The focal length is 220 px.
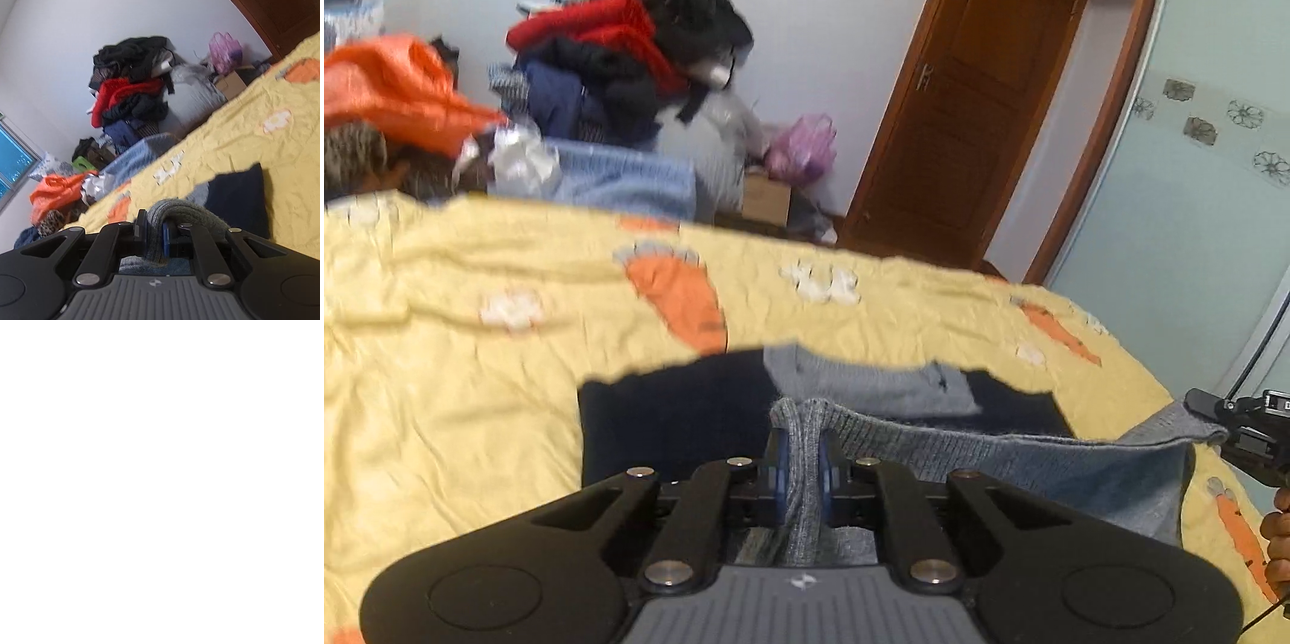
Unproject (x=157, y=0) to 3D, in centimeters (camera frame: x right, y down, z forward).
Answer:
(-1.7, -152.6, 174.4)

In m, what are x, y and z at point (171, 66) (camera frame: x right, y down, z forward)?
(0.094, -0.777, 1.747)

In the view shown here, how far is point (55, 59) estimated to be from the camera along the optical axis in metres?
2.264

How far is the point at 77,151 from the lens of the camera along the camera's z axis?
2786 millimetres

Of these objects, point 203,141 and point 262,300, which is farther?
point 203,141

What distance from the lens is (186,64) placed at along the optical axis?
1694 mm

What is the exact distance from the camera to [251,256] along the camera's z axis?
66 mm

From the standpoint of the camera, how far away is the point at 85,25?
6.495 ft

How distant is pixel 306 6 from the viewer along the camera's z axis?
1382 mm

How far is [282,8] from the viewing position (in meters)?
1.476

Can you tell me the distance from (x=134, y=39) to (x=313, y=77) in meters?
1.982

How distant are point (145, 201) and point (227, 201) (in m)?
0.264

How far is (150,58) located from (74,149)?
1764 millimetres

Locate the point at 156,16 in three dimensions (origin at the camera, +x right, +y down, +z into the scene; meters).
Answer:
(-0.028, -1.389, 1.843)

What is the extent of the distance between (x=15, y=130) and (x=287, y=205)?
3.024 meters

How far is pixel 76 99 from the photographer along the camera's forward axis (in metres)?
2.540

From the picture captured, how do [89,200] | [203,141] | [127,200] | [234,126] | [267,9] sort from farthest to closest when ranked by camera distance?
[267,9] → [89,200] → [127,200] → [203,141] → [234,126]

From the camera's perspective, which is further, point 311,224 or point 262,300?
point 311,224

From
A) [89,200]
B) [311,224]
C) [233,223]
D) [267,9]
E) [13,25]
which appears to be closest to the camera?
[311,224]

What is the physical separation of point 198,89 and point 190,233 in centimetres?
173.7

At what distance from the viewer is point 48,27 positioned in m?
2.028

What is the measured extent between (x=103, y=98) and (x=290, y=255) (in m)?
1.773

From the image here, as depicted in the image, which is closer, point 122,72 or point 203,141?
point 203,141
